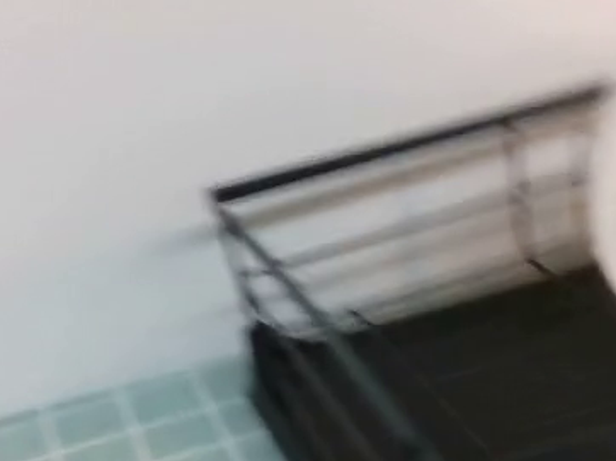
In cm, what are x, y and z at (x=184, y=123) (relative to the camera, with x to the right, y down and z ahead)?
(-6.8, -5.9, 57.5)

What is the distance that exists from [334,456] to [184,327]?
16.5 cm

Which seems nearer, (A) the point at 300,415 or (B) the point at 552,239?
(A) the point at 300,415

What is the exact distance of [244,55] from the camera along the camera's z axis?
573 mm

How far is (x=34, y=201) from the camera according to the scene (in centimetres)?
56.2

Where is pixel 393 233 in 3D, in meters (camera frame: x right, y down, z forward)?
(0.053, 0.002, 0.644)

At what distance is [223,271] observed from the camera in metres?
0.61

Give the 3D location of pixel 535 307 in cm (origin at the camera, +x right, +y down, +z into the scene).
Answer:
(13.7, 4.7, 63.4)

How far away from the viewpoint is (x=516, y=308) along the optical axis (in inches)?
25.05

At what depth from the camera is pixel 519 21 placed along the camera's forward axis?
62.1cm

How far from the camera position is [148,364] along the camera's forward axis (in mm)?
616

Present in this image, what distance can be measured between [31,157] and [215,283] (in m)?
0.13

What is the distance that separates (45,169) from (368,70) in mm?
190

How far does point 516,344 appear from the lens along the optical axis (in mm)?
599

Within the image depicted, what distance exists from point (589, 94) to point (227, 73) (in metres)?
0.23

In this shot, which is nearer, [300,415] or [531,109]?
[300,415]

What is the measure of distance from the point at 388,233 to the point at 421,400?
4.92 inches

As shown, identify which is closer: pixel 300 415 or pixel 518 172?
pixel 300 415

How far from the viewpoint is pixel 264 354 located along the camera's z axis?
566 millimetres

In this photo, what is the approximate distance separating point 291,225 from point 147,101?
0.12 m

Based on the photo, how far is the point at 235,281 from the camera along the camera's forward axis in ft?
2.01
